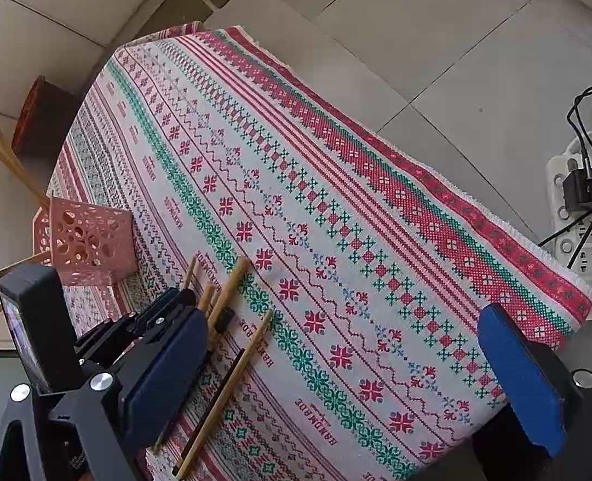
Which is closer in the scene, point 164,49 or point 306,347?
point 306,347

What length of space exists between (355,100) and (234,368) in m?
0.43

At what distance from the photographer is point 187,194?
28.6cm

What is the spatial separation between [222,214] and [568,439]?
0.25 metres

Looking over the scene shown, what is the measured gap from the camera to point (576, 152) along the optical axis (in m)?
0.31

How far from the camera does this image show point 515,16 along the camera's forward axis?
0.36 meters

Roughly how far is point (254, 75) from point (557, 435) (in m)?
0.30

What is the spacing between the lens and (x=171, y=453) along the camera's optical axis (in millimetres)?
285

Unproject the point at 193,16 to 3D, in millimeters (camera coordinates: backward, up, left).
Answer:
(-785, 627, 322)

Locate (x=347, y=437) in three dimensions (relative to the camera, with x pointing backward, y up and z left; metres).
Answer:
(-0.192, -0.130, -0.029)

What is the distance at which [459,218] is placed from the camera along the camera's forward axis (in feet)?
0.60

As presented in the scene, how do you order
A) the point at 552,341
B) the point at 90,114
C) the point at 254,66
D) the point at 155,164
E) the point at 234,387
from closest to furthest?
1. the point at 552,341
2. the point at 234,387
3. the point at 254,66
4. the point at 155,164
5. the point at 90,114

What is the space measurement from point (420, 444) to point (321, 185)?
176mm

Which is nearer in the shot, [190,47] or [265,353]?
[265,353]

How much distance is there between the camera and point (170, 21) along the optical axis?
0.84 m

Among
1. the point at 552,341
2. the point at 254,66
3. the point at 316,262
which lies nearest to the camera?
the point at 552,341

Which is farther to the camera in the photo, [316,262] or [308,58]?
[308,58]

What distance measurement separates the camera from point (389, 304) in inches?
7.31

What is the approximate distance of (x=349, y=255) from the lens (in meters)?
0.20

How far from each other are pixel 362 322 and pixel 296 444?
4.23 inches

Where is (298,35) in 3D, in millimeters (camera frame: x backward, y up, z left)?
(-573, 397, 6)

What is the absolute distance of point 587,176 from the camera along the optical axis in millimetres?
233

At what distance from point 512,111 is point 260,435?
479 mm
